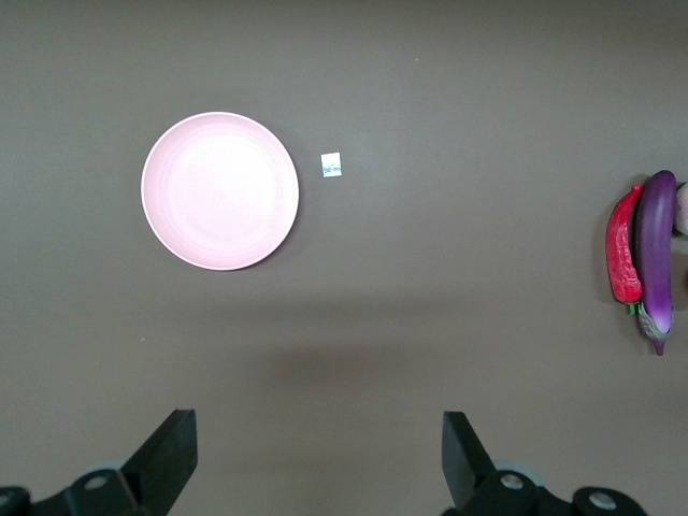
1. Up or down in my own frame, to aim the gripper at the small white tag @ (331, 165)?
up
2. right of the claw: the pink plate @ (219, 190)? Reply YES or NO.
NO
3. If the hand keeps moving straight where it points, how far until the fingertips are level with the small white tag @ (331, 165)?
~40.0cm
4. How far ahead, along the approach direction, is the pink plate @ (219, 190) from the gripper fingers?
~39.0cm
